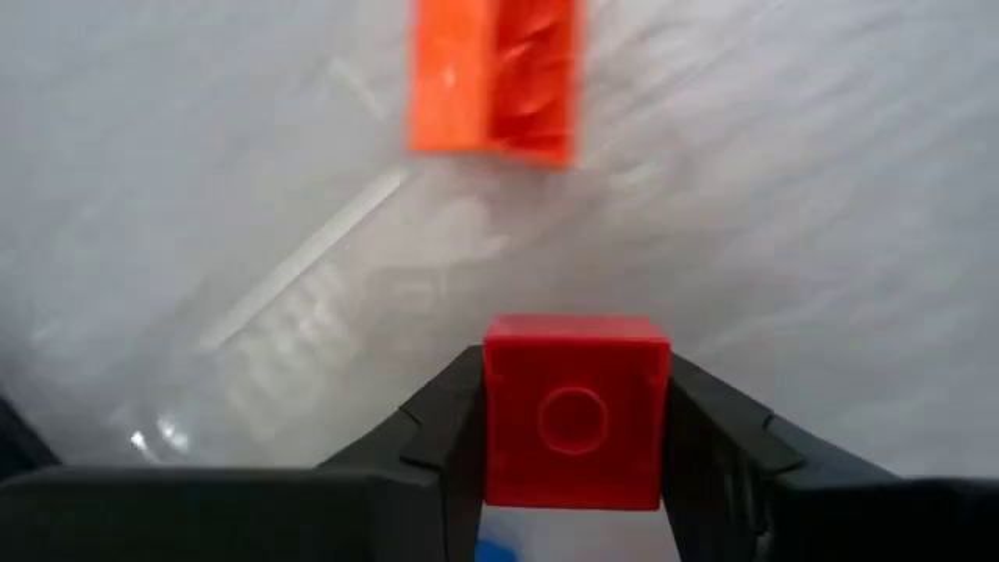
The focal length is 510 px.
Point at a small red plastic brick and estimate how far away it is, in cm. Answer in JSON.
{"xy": [578, 367], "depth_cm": 8.5}
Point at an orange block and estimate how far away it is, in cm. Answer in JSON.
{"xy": [497, 46], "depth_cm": 9.3}
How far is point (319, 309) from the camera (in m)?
0.133
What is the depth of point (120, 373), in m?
0.139
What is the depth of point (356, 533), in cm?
4.0
